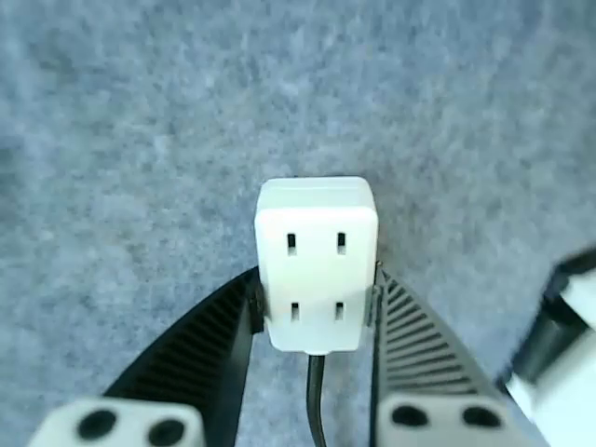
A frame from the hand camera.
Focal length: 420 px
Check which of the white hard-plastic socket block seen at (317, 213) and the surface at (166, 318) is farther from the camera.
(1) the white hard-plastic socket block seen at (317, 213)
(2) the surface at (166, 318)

(2) the surface at (166, 318)

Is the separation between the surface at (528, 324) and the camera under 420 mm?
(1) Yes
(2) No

(1) Yes

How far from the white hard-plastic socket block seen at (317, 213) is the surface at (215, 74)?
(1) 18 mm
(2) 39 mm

(2) 39 mm

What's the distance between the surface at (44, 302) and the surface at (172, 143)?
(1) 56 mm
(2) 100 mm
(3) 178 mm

(1) 56 mm

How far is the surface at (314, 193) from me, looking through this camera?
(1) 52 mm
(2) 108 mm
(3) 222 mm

(2) 108 mm

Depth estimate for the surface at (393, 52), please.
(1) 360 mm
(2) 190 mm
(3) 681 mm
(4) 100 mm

(4) 100 mm

